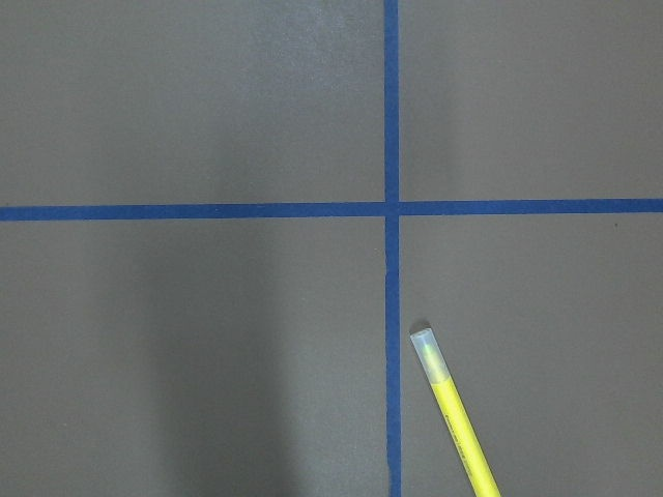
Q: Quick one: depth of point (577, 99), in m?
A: 0.341 meters.
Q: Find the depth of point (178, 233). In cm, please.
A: 33.7 centimeters.
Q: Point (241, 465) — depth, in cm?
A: 33.9 centimeters.
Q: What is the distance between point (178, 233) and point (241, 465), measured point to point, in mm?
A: 171 millimeters.
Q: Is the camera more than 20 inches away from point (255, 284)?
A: Nope.
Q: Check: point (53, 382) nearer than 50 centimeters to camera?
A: Yep.
